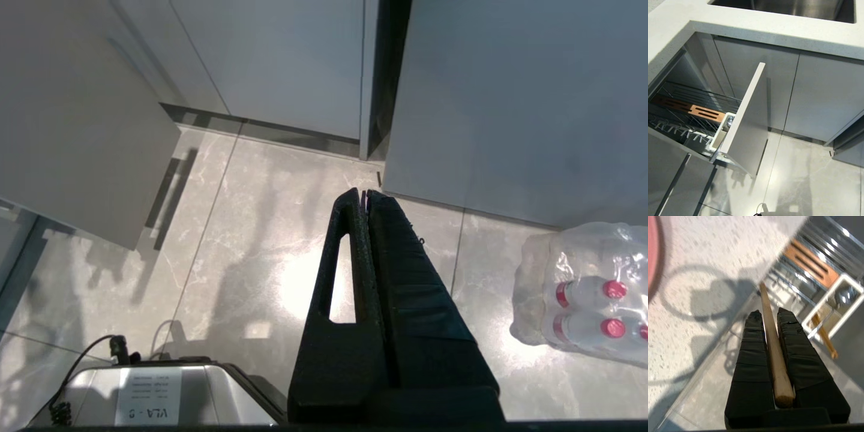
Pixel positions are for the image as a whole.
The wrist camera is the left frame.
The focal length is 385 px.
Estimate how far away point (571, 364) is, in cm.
80.2
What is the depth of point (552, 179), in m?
0.674
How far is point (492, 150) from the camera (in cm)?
64.7
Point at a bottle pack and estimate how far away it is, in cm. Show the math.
Pixel: (620, 300)
Endpoints: (612, 223), (612, 360)
Apparent size = 360 - 223 = 137 px
True size ≈ 25.2 cm
Distance = focal length * true size / apparent size = 385 * 25.2 / 137 = 70.8 cm
